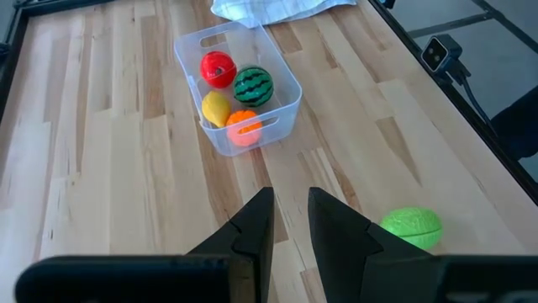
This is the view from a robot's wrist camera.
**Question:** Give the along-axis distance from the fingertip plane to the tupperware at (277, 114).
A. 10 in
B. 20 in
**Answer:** A. 10 in

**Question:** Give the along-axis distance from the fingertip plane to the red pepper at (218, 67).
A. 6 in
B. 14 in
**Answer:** B. 14 in

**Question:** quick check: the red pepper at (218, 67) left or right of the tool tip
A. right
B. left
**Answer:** B. left

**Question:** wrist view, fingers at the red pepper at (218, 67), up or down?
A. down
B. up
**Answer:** B. up

